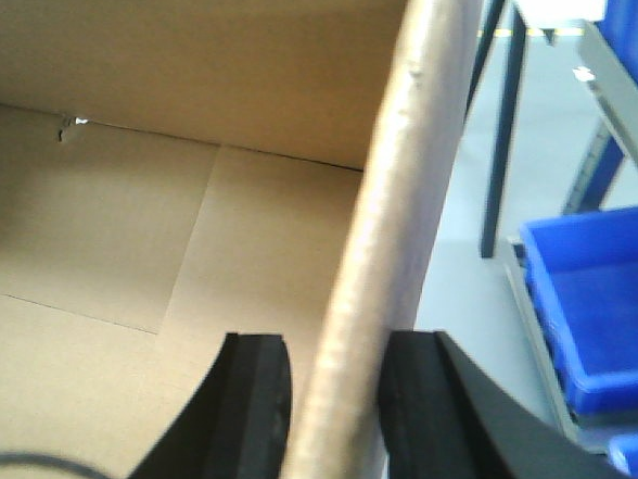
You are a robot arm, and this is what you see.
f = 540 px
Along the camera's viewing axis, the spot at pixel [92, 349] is 0.328 metres out.
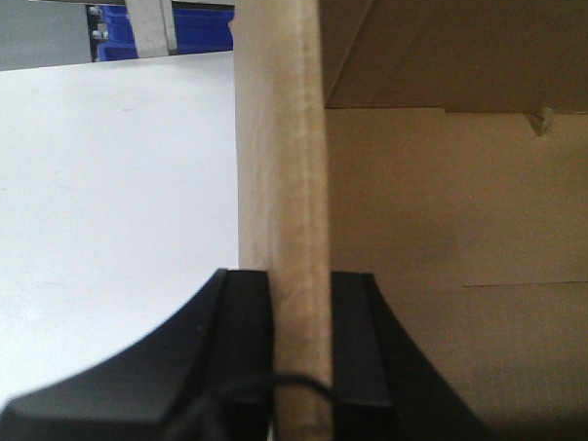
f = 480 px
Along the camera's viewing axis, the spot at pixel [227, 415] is 0.071 metres out.
